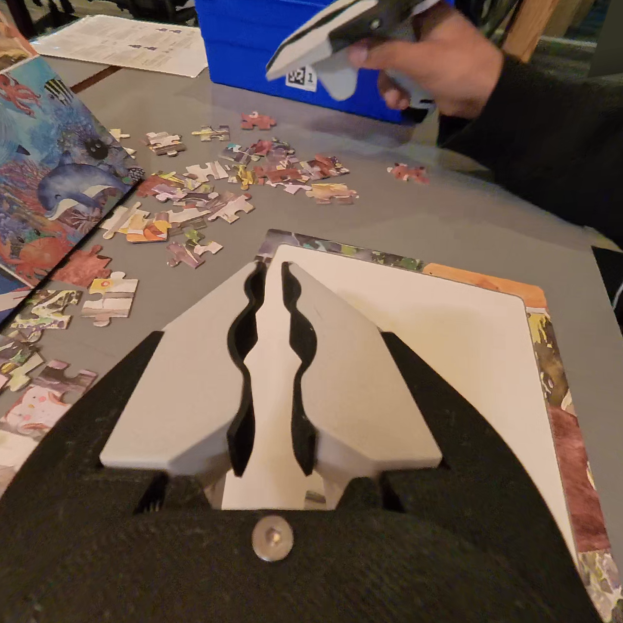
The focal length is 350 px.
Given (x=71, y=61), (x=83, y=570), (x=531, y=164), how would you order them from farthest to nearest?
(x=71, y=61) > (x=531, y=164) > (x=83, y=570)

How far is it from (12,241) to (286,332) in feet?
0.631

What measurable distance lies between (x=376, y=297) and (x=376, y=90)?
11.53 inches

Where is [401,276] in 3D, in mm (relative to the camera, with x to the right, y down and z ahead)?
(66, -27, 272)

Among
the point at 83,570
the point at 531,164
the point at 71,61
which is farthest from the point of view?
the point at 71,61

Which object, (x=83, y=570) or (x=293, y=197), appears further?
(x=293, y=197)

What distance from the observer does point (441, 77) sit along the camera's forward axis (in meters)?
0.290

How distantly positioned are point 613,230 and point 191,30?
0.690m

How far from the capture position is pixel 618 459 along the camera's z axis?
0.207 meters

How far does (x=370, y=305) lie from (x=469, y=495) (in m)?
0.191

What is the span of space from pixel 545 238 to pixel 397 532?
0.340m

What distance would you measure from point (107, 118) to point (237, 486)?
0.423 m

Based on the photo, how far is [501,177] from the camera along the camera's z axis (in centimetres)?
34.8

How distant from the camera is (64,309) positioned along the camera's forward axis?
0.218m

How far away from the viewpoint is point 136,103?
40.3 cm

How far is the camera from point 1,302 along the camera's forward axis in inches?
7.92

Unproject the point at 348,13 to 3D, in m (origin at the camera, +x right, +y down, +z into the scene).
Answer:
(0.027, -0.232, 0.266)

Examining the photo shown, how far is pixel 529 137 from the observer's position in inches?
12.17

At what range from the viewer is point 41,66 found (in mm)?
243

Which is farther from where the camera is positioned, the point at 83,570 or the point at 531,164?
the point at 531,164

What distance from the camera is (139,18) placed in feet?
5.630

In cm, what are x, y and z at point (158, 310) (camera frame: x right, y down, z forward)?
(-10.5, -0.1, 22.7)

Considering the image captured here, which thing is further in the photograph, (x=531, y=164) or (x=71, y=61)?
(x=71, y=61)
